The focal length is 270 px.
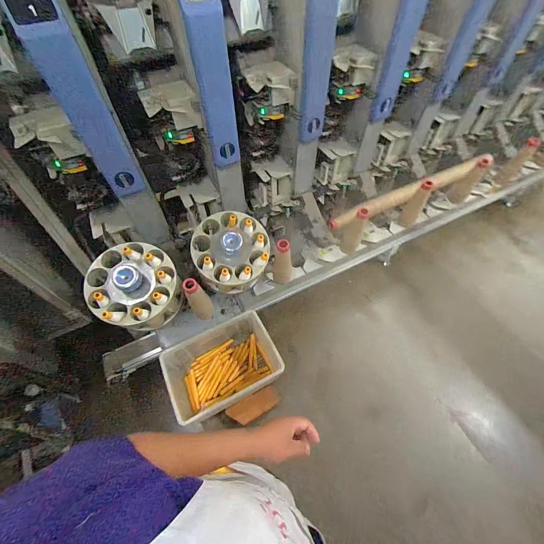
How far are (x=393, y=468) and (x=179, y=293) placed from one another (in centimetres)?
113.8

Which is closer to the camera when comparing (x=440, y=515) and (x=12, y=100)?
(x=12, y=100)

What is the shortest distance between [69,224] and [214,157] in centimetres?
60.9

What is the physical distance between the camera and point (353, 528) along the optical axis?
1076 mm

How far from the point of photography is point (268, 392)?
1297 mm

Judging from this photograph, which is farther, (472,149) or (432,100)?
(472,149)

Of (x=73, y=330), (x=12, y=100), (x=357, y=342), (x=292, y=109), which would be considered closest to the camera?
(x=12, y=100)

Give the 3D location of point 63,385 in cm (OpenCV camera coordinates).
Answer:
(-87.1, 47.5, 113.0)

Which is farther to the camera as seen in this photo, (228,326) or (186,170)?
(228,326)

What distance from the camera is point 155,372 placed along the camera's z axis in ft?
4.588

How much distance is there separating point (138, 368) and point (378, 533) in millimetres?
1225

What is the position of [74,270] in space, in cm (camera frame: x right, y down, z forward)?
(-84.5, -0.5, 115.5)

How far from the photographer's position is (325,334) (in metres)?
1.720

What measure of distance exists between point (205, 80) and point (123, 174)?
33.3 cm

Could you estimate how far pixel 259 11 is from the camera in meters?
0.760

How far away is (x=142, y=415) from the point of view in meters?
1.410

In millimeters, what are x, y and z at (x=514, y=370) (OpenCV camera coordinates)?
(1576, 639, 1759)

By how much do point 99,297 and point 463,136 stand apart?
6.275 feet

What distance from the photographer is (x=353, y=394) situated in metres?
1.304

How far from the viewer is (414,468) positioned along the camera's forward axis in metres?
1.134

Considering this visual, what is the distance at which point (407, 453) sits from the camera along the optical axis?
1150 millimetres

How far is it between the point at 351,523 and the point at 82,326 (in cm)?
134.6

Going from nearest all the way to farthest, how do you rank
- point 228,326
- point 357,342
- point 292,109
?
point 292,109 < point 228,326 < point 357,342
